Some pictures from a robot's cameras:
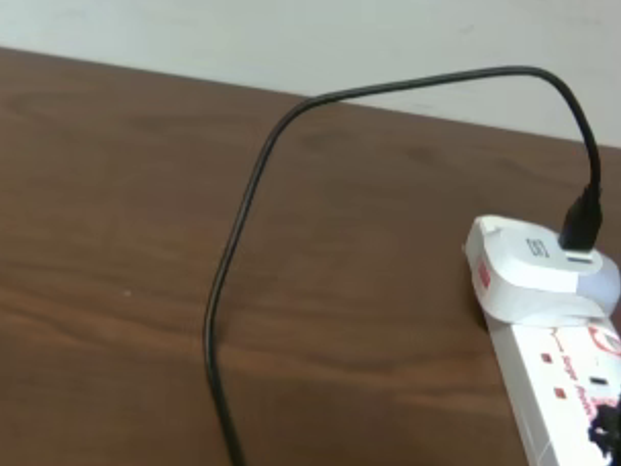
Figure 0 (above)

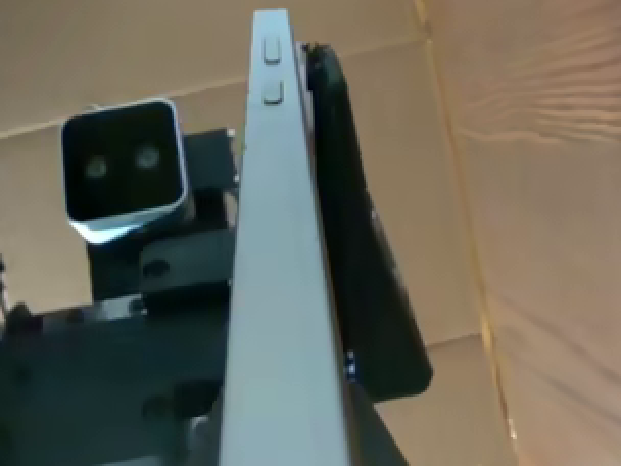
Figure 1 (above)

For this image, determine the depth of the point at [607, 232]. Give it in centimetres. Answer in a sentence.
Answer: I'd estimate 48.8 centimetres.
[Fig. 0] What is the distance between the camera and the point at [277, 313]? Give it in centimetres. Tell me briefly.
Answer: Roughly 36.7 centimetres.
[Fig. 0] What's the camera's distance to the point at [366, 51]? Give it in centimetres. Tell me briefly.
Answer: Roughly 59.3 centimetres.
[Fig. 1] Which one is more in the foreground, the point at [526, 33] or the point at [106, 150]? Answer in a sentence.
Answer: That would be the point at [106, 150].
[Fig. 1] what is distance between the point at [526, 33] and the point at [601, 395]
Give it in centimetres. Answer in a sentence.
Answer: It comes to 30.1 centimetres.
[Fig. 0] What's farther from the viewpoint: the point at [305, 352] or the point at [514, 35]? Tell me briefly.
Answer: The point at [514, 35].
